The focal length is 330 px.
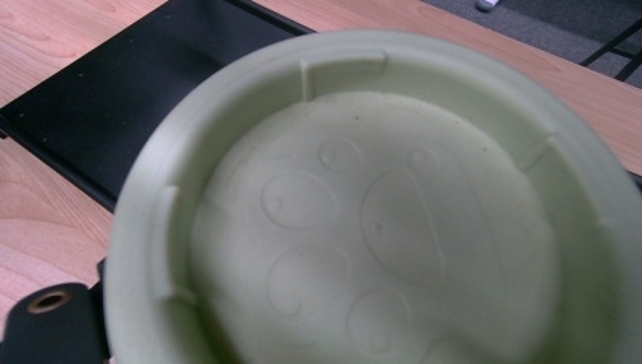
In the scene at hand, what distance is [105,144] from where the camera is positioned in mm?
210

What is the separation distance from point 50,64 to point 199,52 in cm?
12.1

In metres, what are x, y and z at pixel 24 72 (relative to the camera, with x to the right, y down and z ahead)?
(-0.231, -0.086, 0.256)

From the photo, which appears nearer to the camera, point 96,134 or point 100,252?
point 100,252

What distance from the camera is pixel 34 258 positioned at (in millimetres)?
186

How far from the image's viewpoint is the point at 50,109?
22.1 centimetres

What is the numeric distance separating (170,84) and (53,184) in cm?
10.0

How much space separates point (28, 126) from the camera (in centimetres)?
21.4

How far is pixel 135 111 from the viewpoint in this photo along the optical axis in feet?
0.737

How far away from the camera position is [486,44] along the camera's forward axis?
0.301m

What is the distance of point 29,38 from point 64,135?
133 mm

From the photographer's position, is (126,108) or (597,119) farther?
(597,119)

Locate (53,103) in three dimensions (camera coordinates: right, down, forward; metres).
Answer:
(-0.183, -0.053, 0.224)

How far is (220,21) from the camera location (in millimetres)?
275

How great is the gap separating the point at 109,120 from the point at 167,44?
0.080 meters

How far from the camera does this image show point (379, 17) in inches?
12.33

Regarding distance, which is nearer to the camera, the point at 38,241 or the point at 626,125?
the point at 38,241

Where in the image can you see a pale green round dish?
(379,220)
